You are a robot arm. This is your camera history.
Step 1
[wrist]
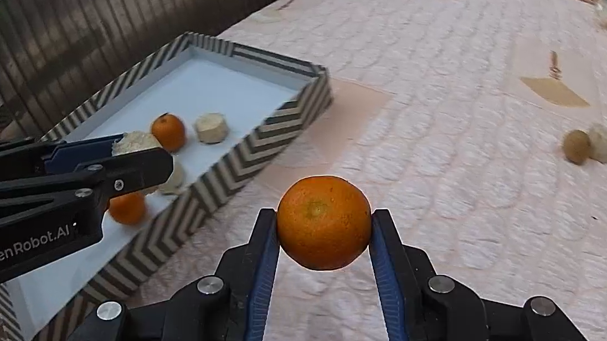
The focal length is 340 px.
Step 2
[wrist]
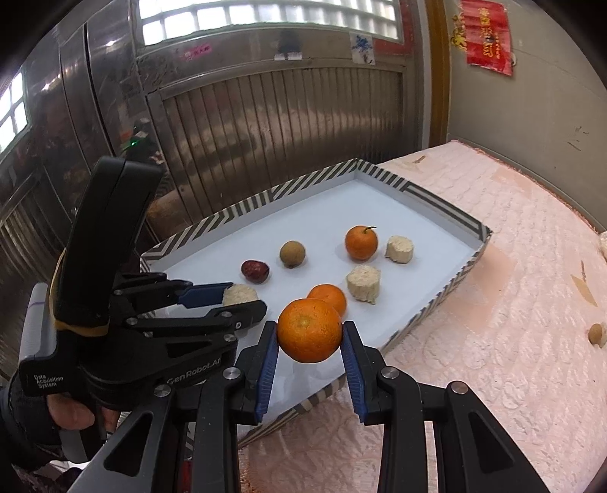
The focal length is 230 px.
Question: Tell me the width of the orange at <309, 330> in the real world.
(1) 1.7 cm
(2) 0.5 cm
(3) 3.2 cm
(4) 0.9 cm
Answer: 3

